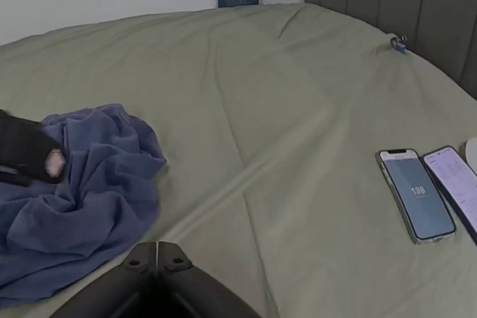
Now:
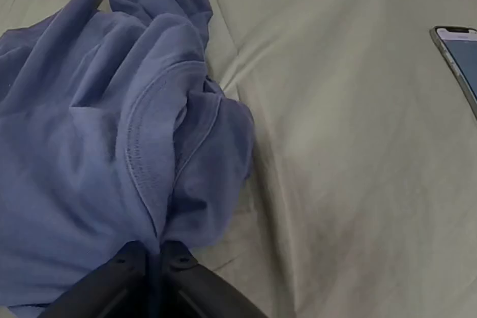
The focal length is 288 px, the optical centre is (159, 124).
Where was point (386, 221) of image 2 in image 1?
[329, 272]
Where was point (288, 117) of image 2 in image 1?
[273, 212]
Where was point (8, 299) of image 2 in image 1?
hidden
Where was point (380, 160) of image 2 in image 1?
[326, 238]
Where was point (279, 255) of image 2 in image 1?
[266, 288]
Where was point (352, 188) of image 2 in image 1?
[308, 253]
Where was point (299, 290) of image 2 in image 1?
[278, 306]
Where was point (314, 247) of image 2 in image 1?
[286, 284]
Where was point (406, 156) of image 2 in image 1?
[344, 237]
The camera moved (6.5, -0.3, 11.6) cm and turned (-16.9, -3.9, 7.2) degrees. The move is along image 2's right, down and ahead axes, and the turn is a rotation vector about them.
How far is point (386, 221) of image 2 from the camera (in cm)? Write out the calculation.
Match in image 1: (329, 272)
Lens distortion: too large to triangulate
Estimated depth ≈ 11.9 cm
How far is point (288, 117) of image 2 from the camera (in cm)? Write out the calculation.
Match in image 1: (273, 212)
Lens distortion: too large to triangulate
Estimated depth ≈ 17.3 cm
